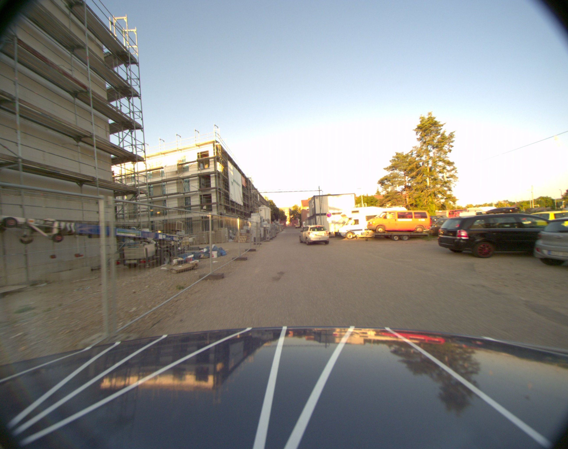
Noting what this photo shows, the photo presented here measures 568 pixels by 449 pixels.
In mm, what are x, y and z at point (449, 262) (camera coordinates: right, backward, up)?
(6259, -7616, -1364)

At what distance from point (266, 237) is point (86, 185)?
15433mm

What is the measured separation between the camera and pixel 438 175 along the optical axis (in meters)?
32.5

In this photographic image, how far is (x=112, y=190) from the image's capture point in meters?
10.6

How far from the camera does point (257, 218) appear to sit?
22730 millimetres

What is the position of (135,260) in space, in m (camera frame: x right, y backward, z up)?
(-6.43, -8.58, -1.43)

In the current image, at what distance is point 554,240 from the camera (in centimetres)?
555

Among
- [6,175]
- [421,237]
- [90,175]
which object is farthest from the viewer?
[421,237]

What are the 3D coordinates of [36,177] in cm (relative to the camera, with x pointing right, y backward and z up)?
(-933, -749, 184)

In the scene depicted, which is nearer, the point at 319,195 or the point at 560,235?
the point at 560,235

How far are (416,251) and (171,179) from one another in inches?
1156

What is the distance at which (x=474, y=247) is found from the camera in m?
7.48

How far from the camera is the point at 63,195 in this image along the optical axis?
346 inches

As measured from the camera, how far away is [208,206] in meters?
31.4

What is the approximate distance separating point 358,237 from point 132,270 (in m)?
15.7

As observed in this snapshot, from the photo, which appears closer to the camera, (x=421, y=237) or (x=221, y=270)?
(x=221, y=270)

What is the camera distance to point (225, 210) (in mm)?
30327

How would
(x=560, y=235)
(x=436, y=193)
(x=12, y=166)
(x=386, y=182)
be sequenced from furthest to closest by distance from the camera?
1. (x=386, y=182)
2. (x=436, y=193)
3. (x=12, y=166)
4. (x=560, y=235)

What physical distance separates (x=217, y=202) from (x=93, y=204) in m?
18.1

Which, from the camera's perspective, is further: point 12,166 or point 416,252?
point 416,252

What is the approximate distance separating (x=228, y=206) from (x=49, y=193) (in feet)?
69.8

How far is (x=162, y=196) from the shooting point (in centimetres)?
2918

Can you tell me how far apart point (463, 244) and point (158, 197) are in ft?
113
